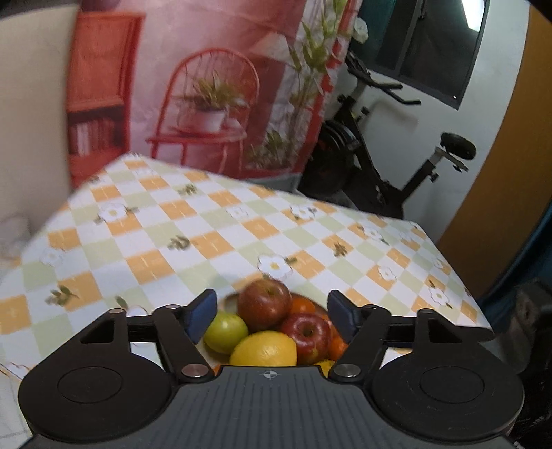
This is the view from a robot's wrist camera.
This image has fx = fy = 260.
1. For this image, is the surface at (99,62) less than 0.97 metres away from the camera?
yep
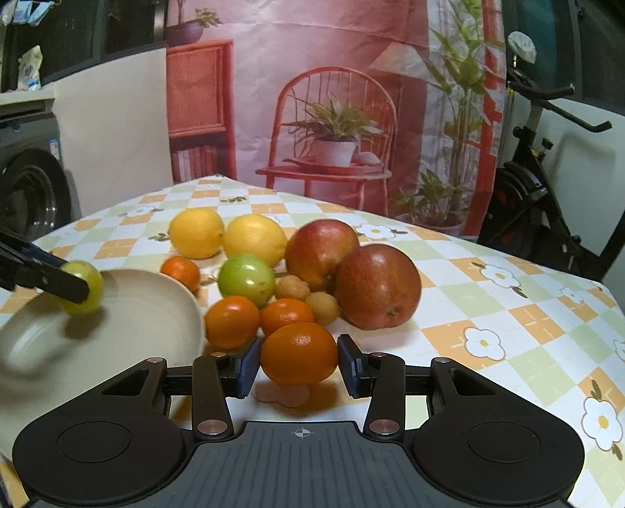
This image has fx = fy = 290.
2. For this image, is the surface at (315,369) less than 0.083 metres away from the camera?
nope
